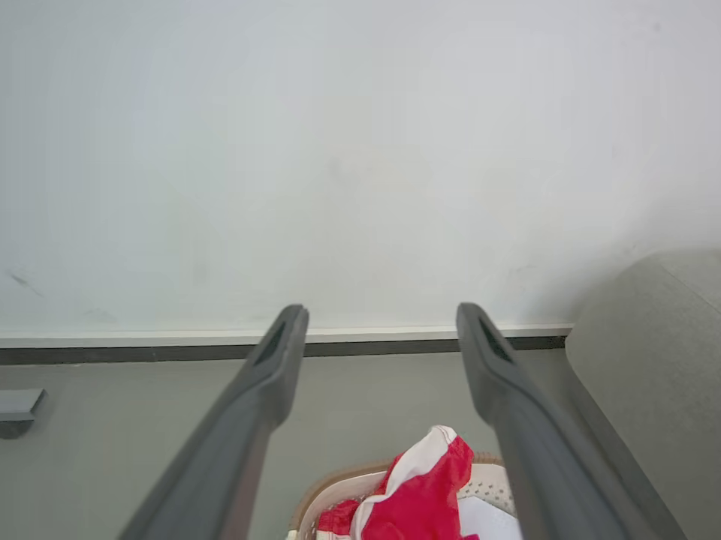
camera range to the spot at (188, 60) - 17.0in
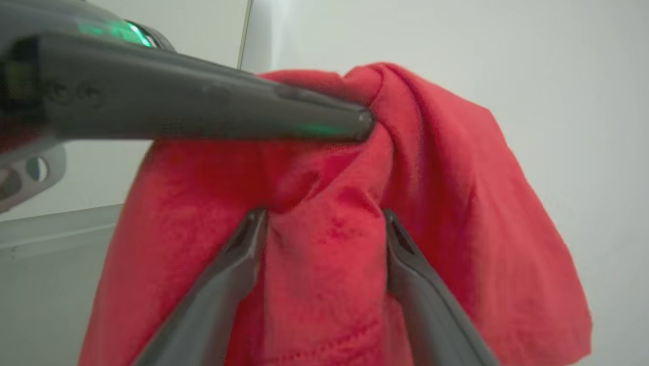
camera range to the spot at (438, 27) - 22.1in
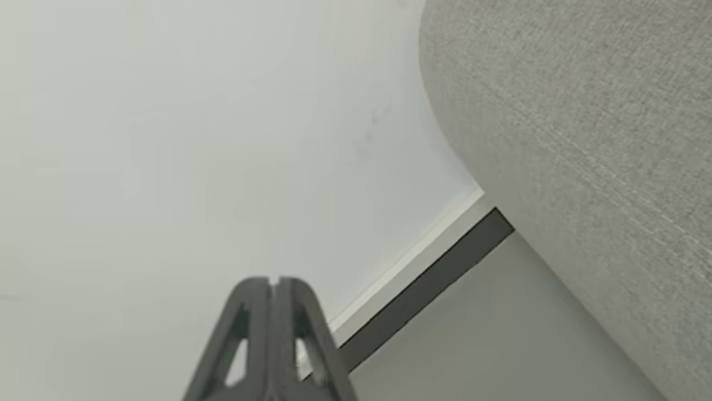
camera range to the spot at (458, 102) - 16.1in
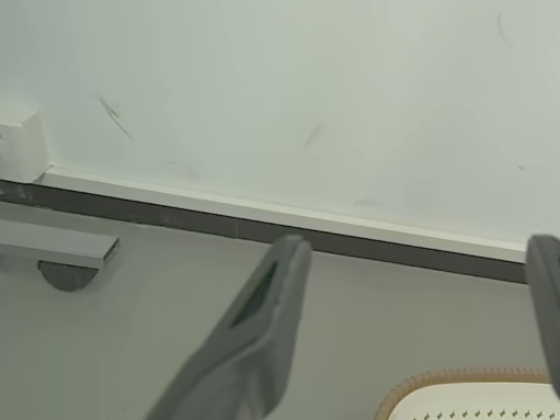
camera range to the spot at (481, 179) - 27.2in
